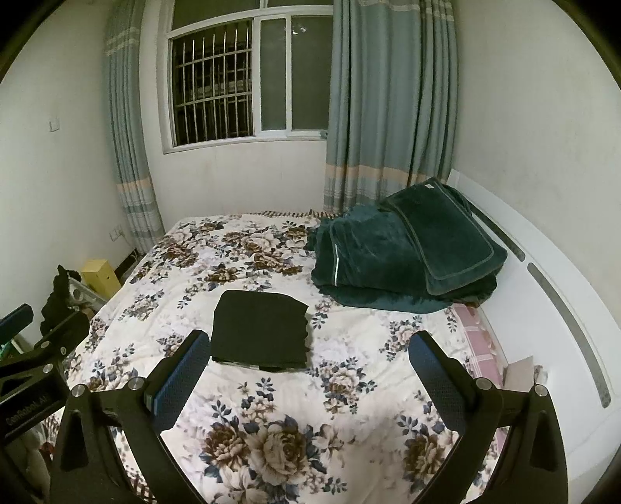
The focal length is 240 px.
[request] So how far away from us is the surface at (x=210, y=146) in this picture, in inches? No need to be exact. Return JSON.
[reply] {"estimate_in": 57}
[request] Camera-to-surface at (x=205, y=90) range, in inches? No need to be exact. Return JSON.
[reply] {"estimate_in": 55}
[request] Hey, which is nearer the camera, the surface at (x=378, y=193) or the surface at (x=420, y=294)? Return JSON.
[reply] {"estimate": "surface at (x=420, y=294)"}
